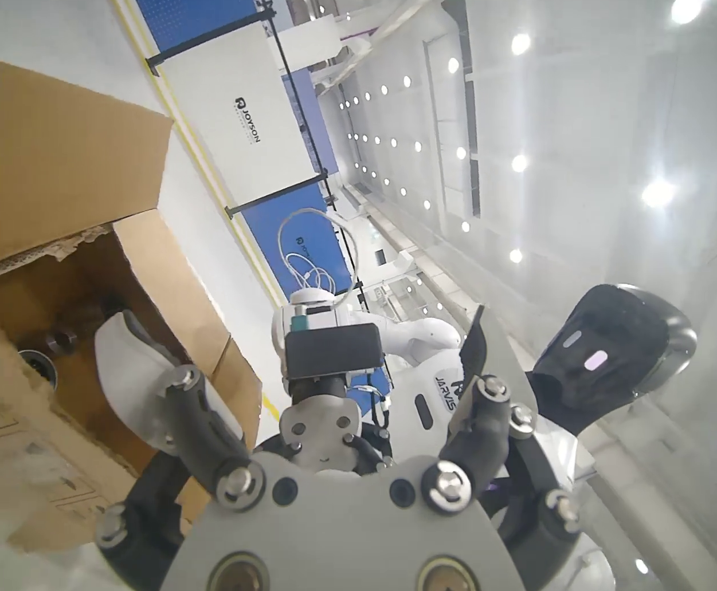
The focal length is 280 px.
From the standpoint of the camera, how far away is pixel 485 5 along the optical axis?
444.5cm

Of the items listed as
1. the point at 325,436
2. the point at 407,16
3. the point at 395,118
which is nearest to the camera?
the point at 325,436

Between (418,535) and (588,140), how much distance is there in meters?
5.836

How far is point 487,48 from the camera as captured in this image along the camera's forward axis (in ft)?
15.710

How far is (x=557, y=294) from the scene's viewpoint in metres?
5.476

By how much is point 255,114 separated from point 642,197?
5.178m

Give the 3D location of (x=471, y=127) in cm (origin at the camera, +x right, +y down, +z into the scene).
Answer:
(238.2, -352.6, 576.2)

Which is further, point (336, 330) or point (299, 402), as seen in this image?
point (299, 402)

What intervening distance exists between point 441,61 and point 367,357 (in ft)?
24.957

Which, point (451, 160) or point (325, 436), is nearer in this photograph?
point (325, 436)

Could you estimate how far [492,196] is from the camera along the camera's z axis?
6032mm

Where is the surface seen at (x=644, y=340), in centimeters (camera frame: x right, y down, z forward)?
(41.7, 6.5, 38.9)

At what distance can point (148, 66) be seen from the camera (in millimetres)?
2030

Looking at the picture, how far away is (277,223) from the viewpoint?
3.015 meters

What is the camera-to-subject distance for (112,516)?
60mm

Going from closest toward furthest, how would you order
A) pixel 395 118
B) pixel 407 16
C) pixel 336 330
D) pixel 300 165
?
pixel 336 330 < pixel 300 165 < pixel 407 16 < pixel 395 118

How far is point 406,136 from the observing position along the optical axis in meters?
7.500

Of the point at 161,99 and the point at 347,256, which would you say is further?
the point at 347,256

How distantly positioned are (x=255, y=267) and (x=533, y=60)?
212.10 inches

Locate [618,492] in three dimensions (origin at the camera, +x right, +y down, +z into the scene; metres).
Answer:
(4.403, 3.319, 4.312)

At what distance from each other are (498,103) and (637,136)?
7.736ft

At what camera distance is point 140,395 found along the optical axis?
0.236 feet

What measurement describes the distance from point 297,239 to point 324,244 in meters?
0.319
